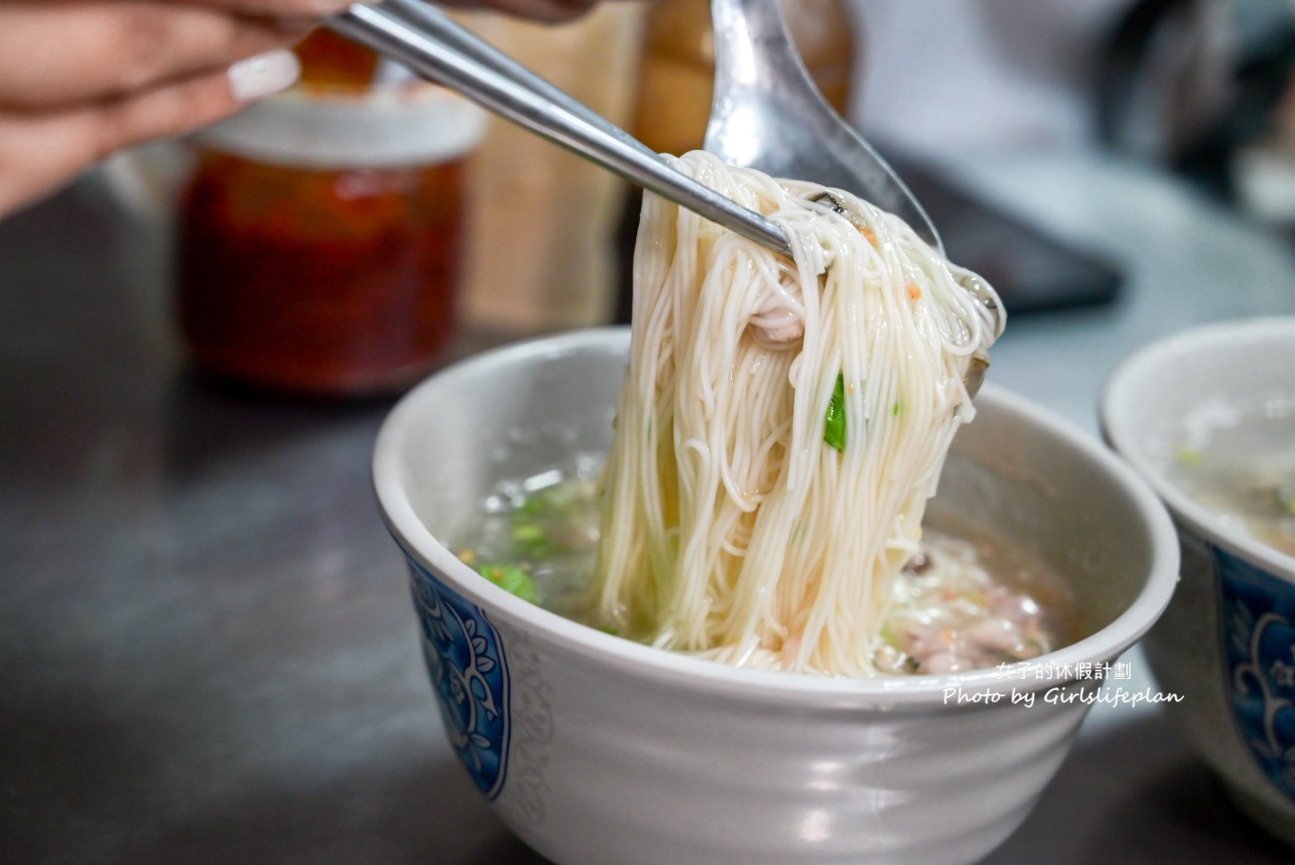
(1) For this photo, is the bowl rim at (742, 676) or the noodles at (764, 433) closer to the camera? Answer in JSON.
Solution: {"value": "bowl rim"}
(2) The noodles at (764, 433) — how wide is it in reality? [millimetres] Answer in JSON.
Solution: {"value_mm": 66}
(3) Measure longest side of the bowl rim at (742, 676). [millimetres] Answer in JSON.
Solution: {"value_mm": 143}
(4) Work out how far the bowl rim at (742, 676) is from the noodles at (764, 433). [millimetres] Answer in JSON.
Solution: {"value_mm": 73}
